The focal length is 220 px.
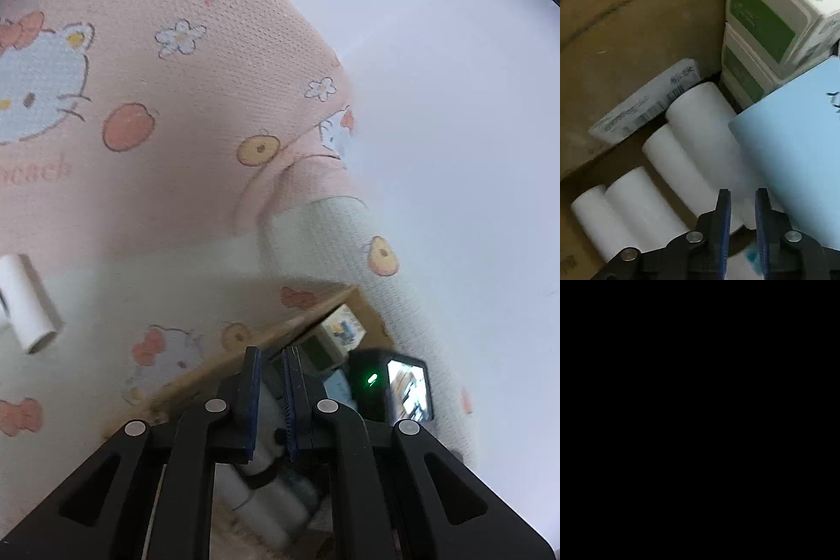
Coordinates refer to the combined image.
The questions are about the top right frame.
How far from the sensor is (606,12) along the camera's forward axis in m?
0.073

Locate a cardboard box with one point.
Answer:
[564,18]

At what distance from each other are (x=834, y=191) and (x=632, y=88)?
0.123m

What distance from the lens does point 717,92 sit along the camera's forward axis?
6.83 inches

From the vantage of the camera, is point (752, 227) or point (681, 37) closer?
point (681, 37)

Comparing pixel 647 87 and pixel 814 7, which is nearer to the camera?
pixel 814 7

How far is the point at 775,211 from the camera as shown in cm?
9.2

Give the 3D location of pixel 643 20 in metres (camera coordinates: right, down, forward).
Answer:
(-0.029, -0.056, 0.089)

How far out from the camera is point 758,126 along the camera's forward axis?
0.092 metres

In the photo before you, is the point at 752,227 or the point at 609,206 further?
the point at 609,206

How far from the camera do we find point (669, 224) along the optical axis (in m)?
0.180

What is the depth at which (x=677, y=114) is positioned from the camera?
17.1cm

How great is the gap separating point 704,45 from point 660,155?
96 mm

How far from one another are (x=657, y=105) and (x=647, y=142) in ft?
0.143

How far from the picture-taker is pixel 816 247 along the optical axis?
61 mm

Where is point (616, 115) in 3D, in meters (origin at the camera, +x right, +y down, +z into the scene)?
(-0.055, -0.016, 0.133)

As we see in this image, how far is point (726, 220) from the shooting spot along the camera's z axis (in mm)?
90

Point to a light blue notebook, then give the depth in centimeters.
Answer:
[827,161], 8.5 centimeters

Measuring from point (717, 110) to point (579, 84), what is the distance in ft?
0.350
